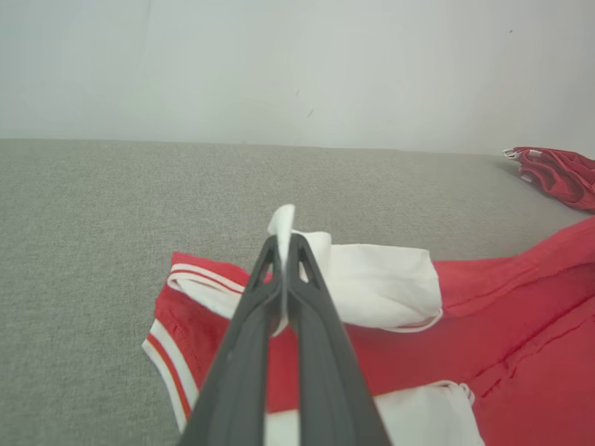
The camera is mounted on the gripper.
Find the distance between point x=434, y=213 and the camera. Answer in cm. Reply in plain English. It's roughly 34.2 cm from the lens.
Estimate, in the real 3D scene, the distance from point x=201, y=197 to point x=52, y=161. Answer in cm. Reply in plain English. Estimated: 16.4 cm.
Estimate how far point x=434, y=213 lies from point x=364, y=41 in the physical scene. Answer in cm. Reply in plain English. About 36.2 cm apart.
Find the depth of point x=201, y=197. Answer in cm. Reply in plain English. 27.9 cm or so.
I'm checking: point x=174, y=212 further than 11 cm from the camera? (Y/N) Y
Less than 60 cm from the camera: is that where point x=418, y=208 is? (Y/N) Y
quick check: point x=487, y=411 or point x=52, y=161 closer to cam? Reply in plain English. Going with point x=487, y=411.
